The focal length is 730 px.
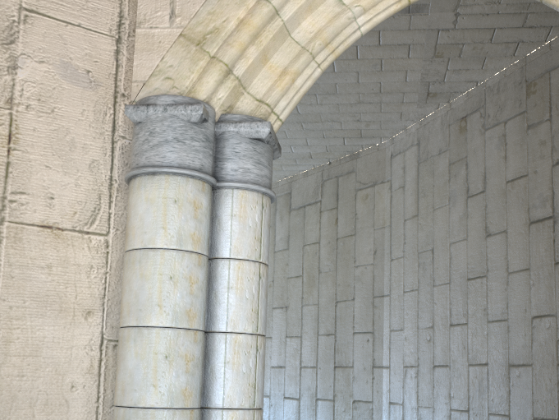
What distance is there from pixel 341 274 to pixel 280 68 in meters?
5.27

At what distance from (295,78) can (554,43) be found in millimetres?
3323

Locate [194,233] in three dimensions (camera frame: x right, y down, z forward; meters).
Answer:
(-0.26, 0.07, 2.21)

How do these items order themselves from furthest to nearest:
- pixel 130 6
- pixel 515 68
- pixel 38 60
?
pixel 515 68, pixel 130 6, pixel 38 60

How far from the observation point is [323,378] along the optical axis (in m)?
7.53

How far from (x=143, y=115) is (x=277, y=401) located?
6398mm

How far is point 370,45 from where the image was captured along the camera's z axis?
5359mm

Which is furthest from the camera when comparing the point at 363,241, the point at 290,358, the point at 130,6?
the point at 290,358

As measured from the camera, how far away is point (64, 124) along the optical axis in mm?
2355

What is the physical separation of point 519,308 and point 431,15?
211 cm

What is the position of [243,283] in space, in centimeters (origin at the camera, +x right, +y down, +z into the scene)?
(-11, 23, 228)

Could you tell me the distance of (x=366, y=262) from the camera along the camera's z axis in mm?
7277

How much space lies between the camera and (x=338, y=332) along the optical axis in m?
7.45

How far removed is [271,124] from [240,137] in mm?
108

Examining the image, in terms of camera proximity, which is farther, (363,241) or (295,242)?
(295,242)

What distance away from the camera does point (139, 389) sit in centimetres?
206

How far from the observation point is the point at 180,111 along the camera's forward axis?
7.37 ft

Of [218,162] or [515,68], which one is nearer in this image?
[218,162]

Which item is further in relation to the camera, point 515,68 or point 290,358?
point 290,358

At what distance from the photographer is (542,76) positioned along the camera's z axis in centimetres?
520

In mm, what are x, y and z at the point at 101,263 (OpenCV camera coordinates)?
(-570, 172, 2335)

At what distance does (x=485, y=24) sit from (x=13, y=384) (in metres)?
4.01

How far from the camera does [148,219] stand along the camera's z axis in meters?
2.18
